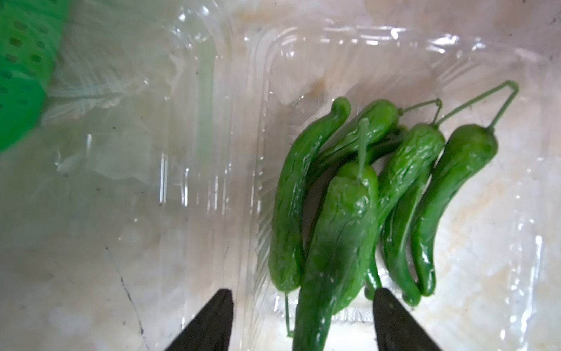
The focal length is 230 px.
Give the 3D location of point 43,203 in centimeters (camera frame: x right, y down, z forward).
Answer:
(-14.2, 1.5, 15.2)

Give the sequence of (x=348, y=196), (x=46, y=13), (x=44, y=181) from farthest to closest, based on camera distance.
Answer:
(x=44, y=181) > (x=46, y=13) > (x=348, y=196)

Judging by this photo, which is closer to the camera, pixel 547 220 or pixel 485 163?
pixel 485 163

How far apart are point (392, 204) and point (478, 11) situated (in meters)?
0.136

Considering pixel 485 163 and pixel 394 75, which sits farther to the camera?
pixel 394 75

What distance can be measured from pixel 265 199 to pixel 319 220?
50 mm

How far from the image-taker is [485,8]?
13.7 cm

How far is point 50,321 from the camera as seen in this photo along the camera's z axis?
158mm

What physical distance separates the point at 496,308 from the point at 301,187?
0.168m

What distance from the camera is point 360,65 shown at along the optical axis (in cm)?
14.1

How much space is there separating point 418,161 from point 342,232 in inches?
2.11

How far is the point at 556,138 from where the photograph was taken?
0.142 meters

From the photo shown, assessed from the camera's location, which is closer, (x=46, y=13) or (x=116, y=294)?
(x=46, y=13)

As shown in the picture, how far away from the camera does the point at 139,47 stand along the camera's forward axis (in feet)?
0.471

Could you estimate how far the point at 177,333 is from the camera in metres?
0.157

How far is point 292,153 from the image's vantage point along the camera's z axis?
11.7cm

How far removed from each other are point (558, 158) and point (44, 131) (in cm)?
33.3

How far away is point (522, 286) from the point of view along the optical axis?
150 millimetres

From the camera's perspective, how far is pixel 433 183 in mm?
118

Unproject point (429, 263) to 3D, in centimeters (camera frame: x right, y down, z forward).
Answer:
(9.1, 5.1, 13.4)

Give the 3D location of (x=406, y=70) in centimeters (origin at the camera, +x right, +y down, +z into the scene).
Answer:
(8.2, -6.4, 14.1)

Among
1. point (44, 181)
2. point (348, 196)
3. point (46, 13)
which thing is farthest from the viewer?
point (44, 181)

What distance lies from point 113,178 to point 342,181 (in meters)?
0.138
